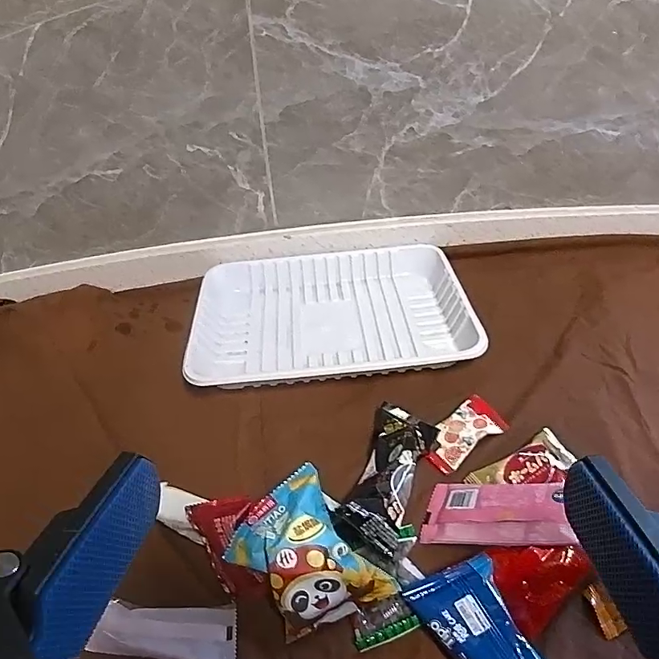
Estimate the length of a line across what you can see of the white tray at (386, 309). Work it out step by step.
Real span ≈ 31.4 cm
Opposite edges: (191, 329), (469, 301)
Apparent span = √((469 - 191)² + (329 - 301)²) = 279 px
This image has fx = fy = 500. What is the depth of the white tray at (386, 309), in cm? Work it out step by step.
Distance = focal length · real span / apparent span = 500 · 31.4 / 279 = 56.3 cm
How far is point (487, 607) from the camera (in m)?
0.27
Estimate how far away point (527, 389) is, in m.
0.48
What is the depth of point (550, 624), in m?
0.29
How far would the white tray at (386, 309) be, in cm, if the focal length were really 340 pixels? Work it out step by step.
Distance = focal length · real span / apparent span = 340 · 31.4 / 279 = 38.3 cm
